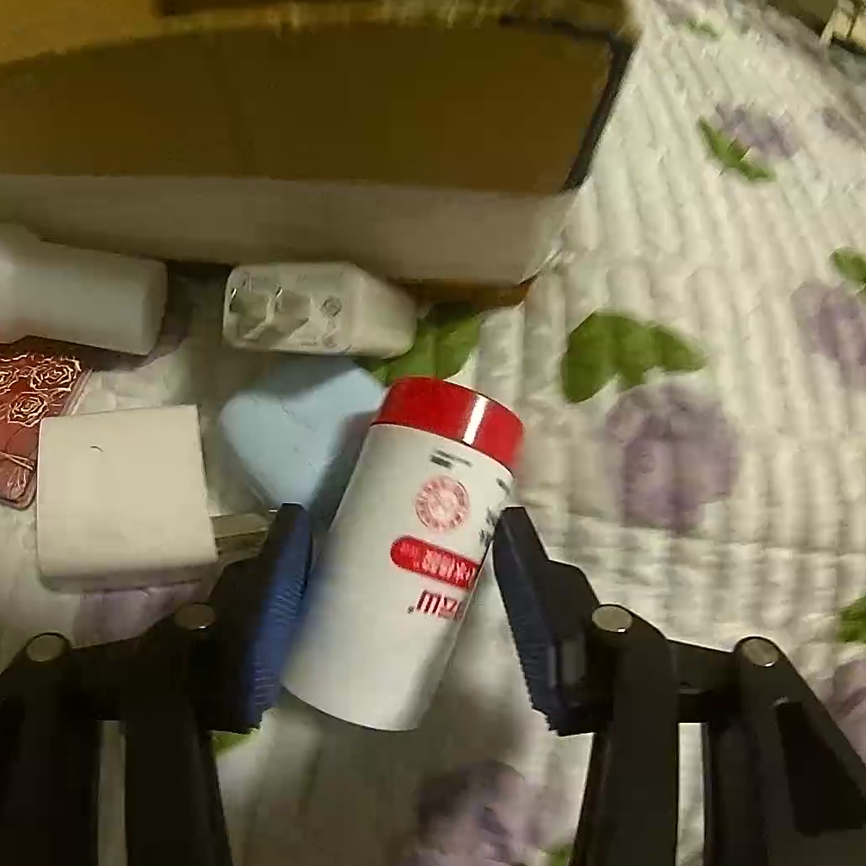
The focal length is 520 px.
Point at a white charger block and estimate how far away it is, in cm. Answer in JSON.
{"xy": [120, 493], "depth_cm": 12.3}
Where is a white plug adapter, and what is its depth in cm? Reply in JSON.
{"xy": [316, 312], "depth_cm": 12.8}
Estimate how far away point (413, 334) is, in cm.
16.9
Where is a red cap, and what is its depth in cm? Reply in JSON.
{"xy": [451, 414], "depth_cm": 10.9}
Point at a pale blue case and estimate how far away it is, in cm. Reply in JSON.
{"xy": [291, 442], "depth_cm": 14.0}
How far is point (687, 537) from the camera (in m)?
0.123
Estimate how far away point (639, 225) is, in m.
0.175
